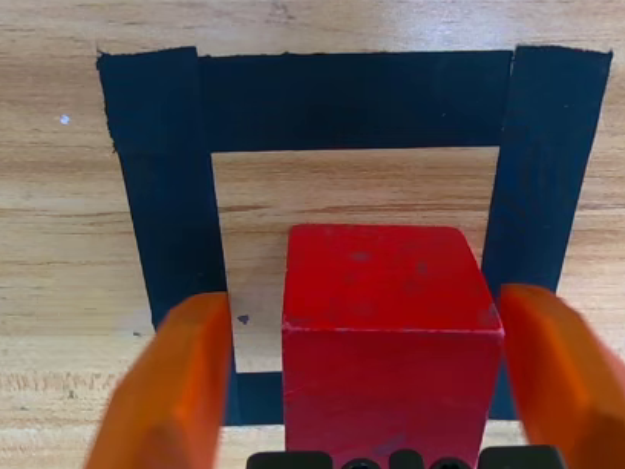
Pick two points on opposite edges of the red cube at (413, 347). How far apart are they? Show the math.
True size ≈ 3.8 cm
Edges: (282, 347), (503, 347)
Size in the image = 503 - 282 = 221 px
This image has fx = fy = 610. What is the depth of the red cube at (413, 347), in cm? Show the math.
Distance from the camera = focal length * true size / size in the image = 610 * 3.8 / 221 = 10.5 cm
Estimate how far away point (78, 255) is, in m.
0.14
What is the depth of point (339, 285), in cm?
11.4
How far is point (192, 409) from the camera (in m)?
0.10
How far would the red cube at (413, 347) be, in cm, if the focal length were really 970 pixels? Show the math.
Distance from the camera = focal length * true size / size in the image = 970 * 3.8 / 221 = 16.7 cm
